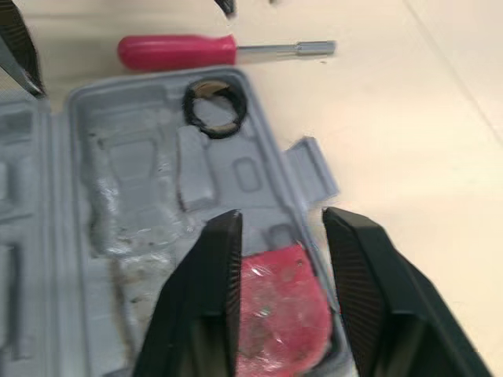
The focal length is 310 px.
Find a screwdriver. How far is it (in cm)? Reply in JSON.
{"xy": [142, 53], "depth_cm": 23.1}
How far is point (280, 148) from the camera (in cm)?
20.3
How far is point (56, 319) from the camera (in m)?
0.143
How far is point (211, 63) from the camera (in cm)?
24.7
